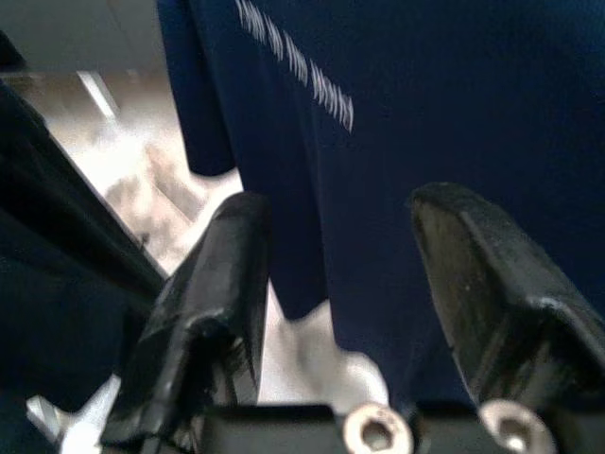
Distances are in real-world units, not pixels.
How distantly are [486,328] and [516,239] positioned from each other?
0.055ft

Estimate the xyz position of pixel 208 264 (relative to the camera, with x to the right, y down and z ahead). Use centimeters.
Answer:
(-1.6, 0.7, 6.5)

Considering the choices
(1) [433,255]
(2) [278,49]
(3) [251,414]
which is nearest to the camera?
(3) [251,414]

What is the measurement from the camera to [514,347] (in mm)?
63

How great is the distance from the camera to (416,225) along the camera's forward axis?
0.324 feet

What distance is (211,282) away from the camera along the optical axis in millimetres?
62

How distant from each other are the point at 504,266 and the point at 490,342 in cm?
1.5

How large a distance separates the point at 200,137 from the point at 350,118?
9.70 inches

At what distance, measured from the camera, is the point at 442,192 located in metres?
0.09

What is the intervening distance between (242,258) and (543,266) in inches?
2.00

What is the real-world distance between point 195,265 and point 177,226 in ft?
3.23

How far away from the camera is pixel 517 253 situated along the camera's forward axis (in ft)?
0.21

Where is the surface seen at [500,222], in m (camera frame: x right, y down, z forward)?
(0.037, 0.000, 0.071)

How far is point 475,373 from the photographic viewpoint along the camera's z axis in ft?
0.24

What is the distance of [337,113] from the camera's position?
0.23m

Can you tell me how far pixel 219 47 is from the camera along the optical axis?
0.31 m

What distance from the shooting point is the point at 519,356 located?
0.06 m

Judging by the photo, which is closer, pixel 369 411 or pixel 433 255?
pixel 369 411

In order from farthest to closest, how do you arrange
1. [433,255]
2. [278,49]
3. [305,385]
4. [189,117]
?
1. [305,385]
2. [189,117]
3. [278,49]
4. [433,255]

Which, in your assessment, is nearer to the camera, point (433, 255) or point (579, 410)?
point (579, 410)

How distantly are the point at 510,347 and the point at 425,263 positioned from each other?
0.121 ft

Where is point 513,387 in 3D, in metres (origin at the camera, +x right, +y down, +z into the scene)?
(0.037, 0.028, 0.065)

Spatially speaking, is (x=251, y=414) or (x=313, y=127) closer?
(x=251, y=414)
